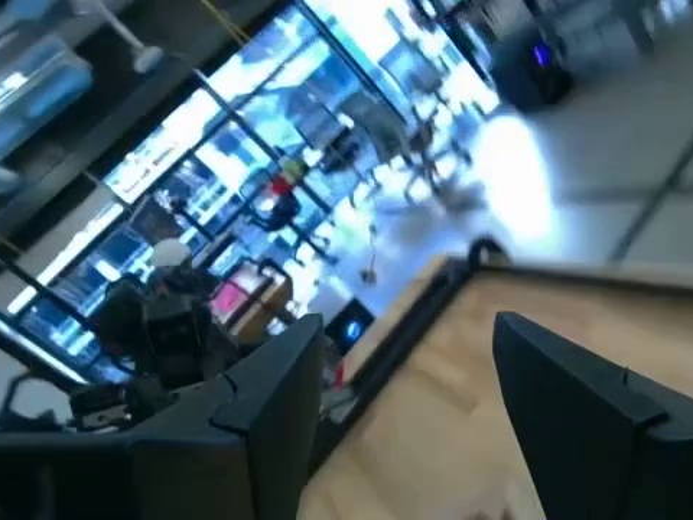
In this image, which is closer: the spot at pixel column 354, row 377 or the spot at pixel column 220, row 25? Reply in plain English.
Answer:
The spot at pixel column 354, row 377, by the look of it.
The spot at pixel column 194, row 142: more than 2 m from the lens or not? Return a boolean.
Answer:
True
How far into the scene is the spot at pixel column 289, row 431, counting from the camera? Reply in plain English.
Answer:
Around 0.08 m.
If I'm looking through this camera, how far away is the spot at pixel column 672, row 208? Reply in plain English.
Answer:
Looks like 1.87 m.
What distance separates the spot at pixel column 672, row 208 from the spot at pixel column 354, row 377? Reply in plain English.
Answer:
The distance is about 1.77 m.
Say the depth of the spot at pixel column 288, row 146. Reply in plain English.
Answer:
The camera is 4.08 m from the spot at pixel column 288, row 146.
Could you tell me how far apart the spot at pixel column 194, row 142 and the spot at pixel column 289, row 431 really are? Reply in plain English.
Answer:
Estimated: 4.23 m.
